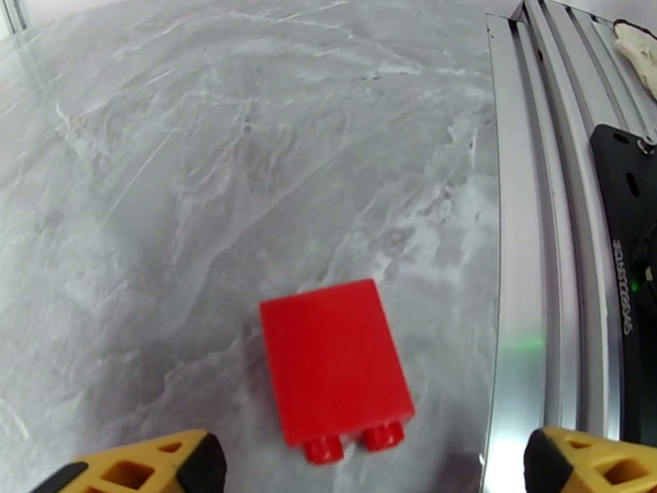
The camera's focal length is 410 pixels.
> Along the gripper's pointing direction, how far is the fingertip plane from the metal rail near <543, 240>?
9.7 cm
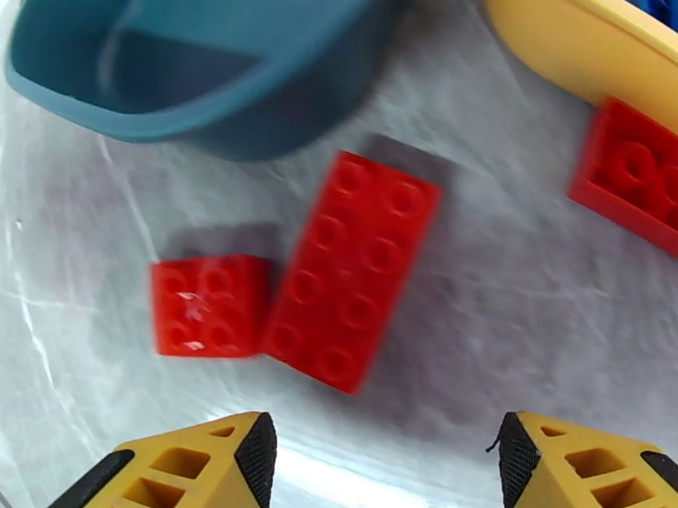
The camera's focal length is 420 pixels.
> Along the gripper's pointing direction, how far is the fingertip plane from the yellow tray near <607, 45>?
4.2 cm
